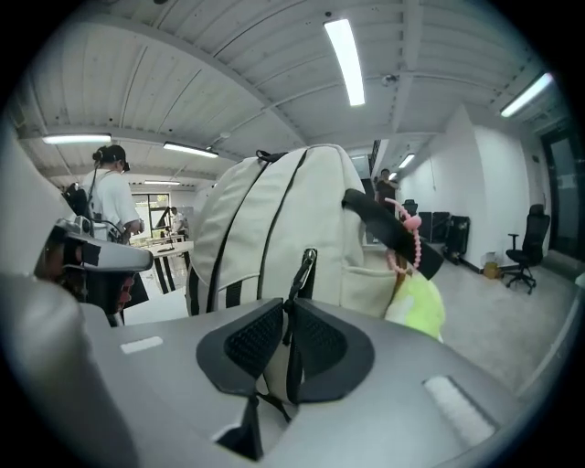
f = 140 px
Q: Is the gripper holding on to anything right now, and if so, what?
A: Apparently the bag's dark zip pull
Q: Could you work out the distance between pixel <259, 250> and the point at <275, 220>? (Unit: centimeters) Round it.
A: 4 centimeters
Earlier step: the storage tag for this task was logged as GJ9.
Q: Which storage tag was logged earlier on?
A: The storage tag logged earlier was GJ9.
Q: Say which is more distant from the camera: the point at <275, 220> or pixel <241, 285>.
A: the point at <275, 220>
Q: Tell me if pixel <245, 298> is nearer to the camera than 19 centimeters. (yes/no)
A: yes
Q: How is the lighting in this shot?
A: The room is brightly lit by long ceiling lights, and the fisheye image has dark, blacked-out corners.
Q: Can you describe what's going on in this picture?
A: A wide fisheye view shows a cream-coloured bag with dark zips standing right in front of a gripper's black fingers, with a pink beaded charm and something yellow-green hanging at its side. Behind it is a large white room with a ribbed ceiling, a black office chair on the right and a few people in the background. One person on the left wears a white top and has something dark on their head.
